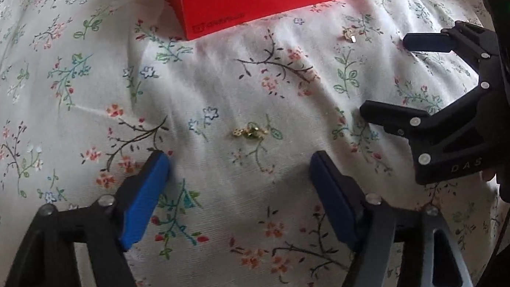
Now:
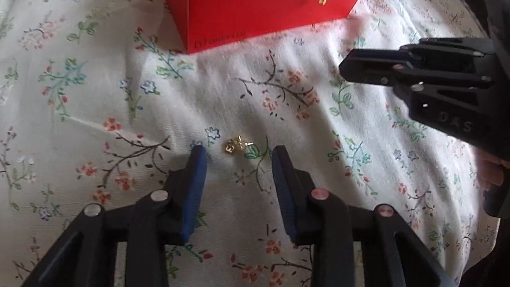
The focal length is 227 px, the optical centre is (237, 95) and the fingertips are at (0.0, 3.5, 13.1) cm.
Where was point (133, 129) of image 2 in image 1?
[135, 114]
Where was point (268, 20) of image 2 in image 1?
[266, 1]
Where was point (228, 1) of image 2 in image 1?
out of view
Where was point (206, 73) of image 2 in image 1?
[205, 55]
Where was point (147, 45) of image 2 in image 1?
[147, 35]
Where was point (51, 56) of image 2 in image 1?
[59, 54]
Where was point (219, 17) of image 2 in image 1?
[213, 0]
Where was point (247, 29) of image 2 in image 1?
[245, 11]
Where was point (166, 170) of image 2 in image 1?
[165, 151]
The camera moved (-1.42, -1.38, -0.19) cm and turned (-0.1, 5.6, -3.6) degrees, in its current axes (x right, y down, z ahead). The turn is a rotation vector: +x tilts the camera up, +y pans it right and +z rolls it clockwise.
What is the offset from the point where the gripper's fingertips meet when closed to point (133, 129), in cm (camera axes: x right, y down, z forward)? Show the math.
In image 1: (135, 114)
Lens distortion: small
Corrected for the turn = (135, 114) rotated by (0.1, -5.6, 3.6) degrees = (106, 107)
Shift in x = 106 - 133 = -27 px
Pixels from centre = 106 - 237 = -131 px
Depth = (focal length × move right - pixels from centre × move ahead) / shift = (227 × (-1.42) - (-131) × (-0.19)) / (-27) = (-322.34 - 24.89) / (-27) = -347.23 / (-27) = 12.9 cm
Right of the camera ≈ -6.5 cm
Down from the camera ≈ 2.1 cm
Offset = (right, down, depth) - fingertips = (-6.5, 2.1, 12.9) - (0.0, 3.5, 13.1) = (-6.5, -1.4, -0.2) cm
Would closing now pinch that exact spot? no
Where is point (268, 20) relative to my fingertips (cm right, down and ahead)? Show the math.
In image 1: (266, 1)
Lens distortion: small
Corrected for the turn = (266, 1) rotated by (0.1, -5.6, 3.6) degrees = (249, 3)
Shift in x = 249 - 268 = -19 px
Pixels from centre = 249 - 237 = 12 px
Depth = (focal length × move right - pixels from centre × move ahead) / shift = (227 × (-1.42) - 12 × (-0.19)) / (-19) = (-322.34 - (-2.28)) / (-19) = -320.06 / (-19) = 16.8 cm
Right of the camera ≈ 2.4 cm
Down from the camera ≈ -5.8 cm
Offset = (right, down, depth) - fingertips = (2.4, -5.8, 16.8) - (0.0, 3.5, 13.1) = (2.4, -9.3, 3.7) cm
Would closing now pinch that exact spot? no
